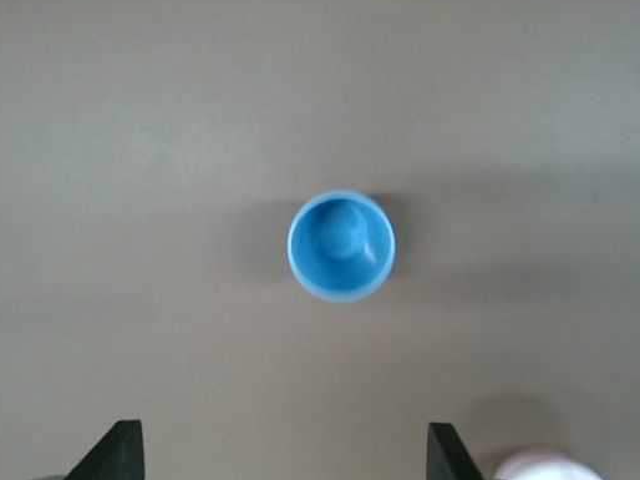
[request] gripper has to go right for the pink bowl at (x=553, y=478)?
A) Yes B) No
[reply] A
[request] How far must you still advance to be level with the pink bowl at (x=553, y=478)?
A) 18 cm B) 31 cm
[reply] B
